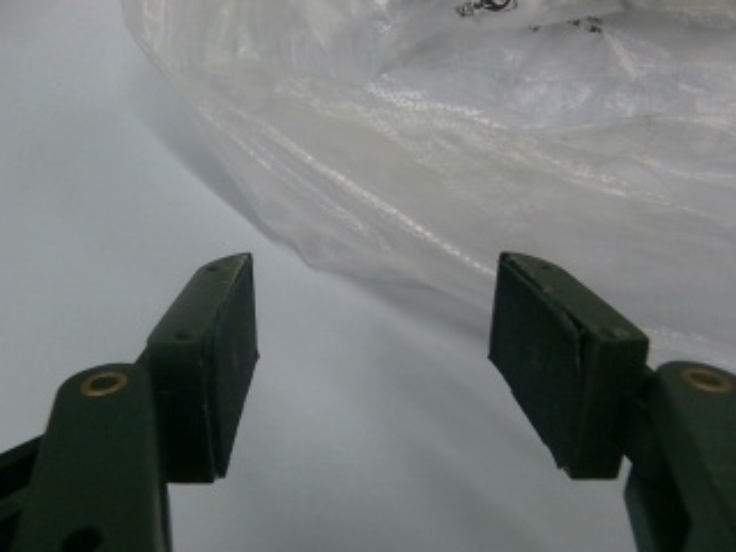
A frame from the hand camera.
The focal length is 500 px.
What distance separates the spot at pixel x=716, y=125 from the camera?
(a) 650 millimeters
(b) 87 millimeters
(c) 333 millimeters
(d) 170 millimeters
d
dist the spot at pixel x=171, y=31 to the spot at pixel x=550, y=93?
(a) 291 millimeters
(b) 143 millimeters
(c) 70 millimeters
b
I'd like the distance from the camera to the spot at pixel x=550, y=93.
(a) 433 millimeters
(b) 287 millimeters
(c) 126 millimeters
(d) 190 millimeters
d
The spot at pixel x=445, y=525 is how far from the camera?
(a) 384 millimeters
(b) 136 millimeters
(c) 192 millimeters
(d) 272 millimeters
b
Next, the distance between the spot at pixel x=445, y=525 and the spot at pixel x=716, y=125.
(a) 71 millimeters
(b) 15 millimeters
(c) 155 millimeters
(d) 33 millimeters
c
